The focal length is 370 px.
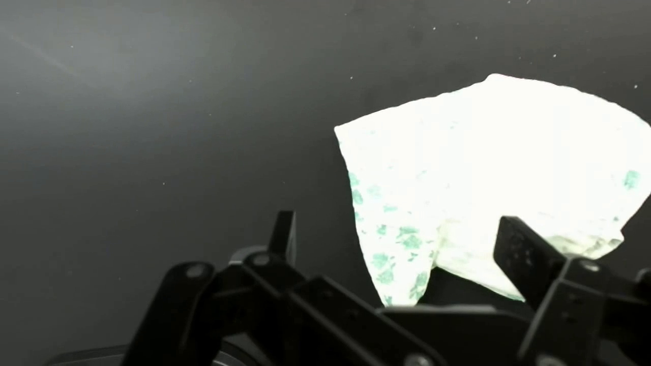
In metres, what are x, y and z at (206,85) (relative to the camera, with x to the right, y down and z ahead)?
(-0.096, -0.079, 0.294)

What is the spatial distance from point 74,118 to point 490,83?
13.09 inches

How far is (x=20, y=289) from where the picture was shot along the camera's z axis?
375 mm

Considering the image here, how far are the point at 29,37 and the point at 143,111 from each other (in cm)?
11.0

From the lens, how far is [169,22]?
0.29 meters

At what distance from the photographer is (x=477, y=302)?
304mm

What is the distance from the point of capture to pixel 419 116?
252 mm

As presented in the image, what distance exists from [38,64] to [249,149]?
192mm

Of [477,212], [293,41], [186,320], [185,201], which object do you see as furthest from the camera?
[185,201]

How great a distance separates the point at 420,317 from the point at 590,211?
0.604 ft

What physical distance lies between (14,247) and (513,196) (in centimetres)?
44.4

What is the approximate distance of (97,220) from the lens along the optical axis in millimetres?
341

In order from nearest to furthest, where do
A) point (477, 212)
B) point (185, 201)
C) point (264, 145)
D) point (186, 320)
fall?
point (186, 320), point (477, 212), point (264, 145), point (185, 201)

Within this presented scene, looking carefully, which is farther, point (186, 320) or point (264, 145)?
point (264, 145)

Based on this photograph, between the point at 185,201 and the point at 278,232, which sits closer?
the point at 278,232

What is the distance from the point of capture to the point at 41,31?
0.30 m

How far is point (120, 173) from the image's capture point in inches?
12.80

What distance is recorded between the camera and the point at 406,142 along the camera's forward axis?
9.90 inches

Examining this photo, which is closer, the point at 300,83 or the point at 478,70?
the point at 478,70

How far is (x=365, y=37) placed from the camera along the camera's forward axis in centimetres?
26.8

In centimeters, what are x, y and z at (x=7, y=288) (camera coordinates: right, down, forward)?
(-32.3, 10.6, 37.8)

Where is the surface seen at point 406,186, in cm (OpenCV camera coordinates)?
(5.3, 0.1, 25.3)

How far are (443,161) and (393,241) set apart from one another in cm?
6.5
